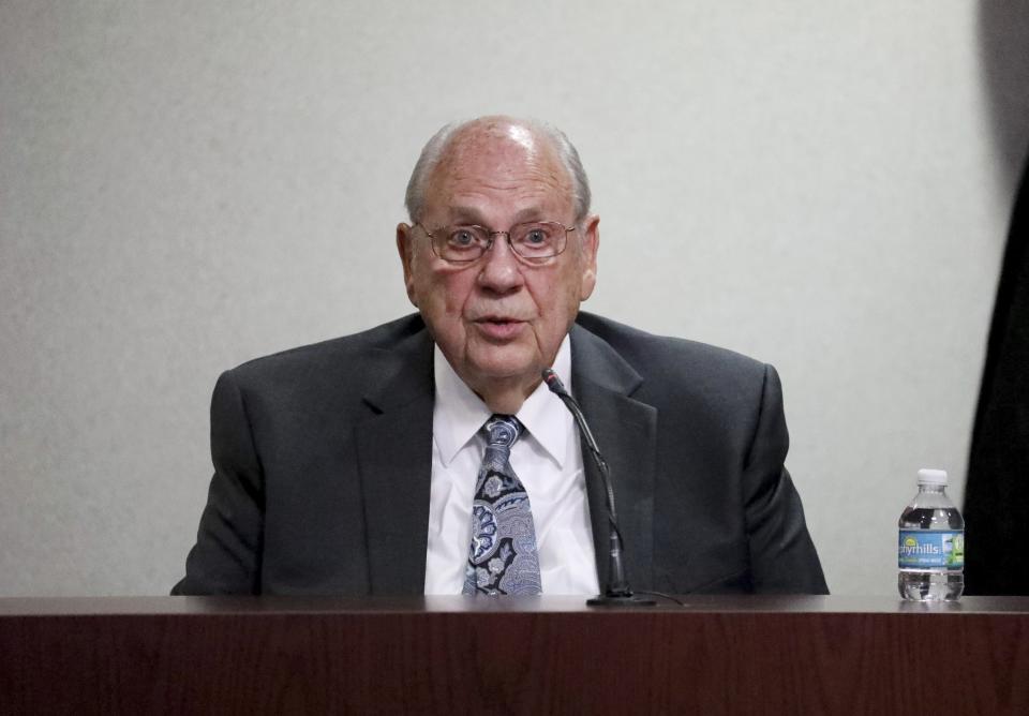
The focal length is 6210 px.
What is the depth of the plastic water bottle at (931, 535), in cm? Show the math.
Edge pixels: (931, 468), (931, 602)
Real span ≈ 11.0 cm
Span in the image = 602 − 468 = 134 px
Distance = focal length × real span / span in the image = 6210 × 11.0 / 134 = 509.8 cm
